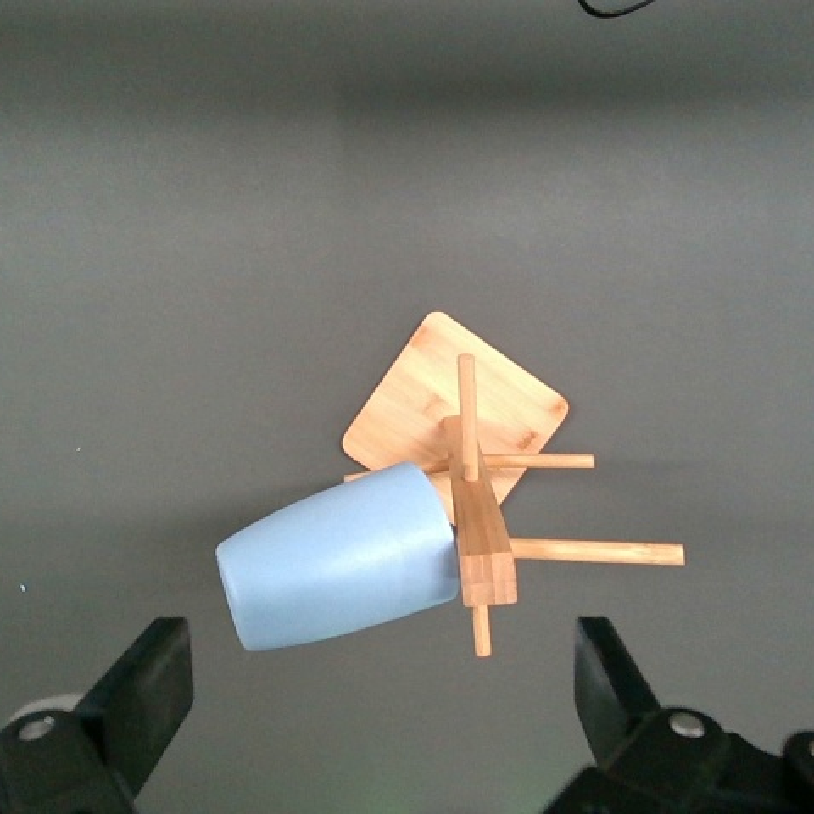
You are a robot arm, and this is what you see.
The cup at pixel (343, 577) is approximately 71 millimeters in width.
Between the post at pixel (480, 540) and the cup at pixel (343, 577), the distance is 68 millimeters.
Along the camera's viewing axis, the post at pixel (480, 540) is 318 millimeters out.
